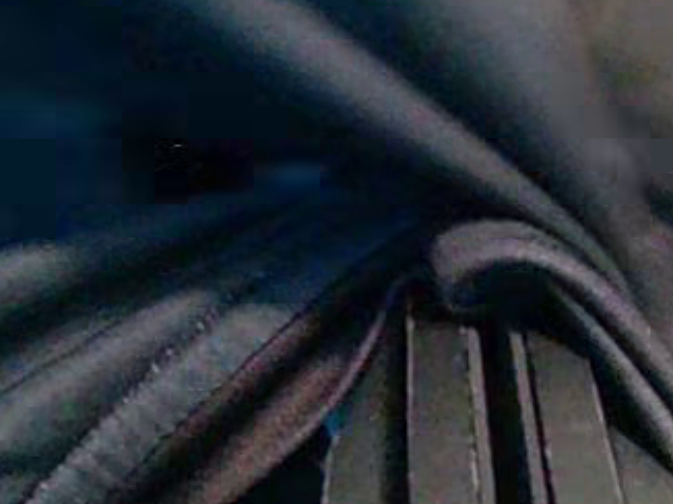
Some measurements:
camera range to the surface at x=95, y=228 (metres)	0.11
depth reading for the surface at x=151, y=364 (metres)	0.08
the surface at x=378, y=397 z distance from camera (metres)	0.08
